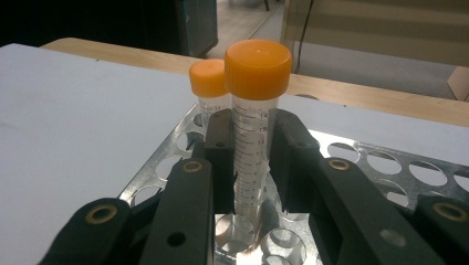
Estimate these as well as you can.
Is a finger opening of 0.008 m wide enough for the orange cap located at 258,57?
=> no
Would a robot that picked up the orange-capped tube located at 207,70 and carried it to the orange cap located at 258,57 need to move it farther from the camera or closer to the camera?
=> closer
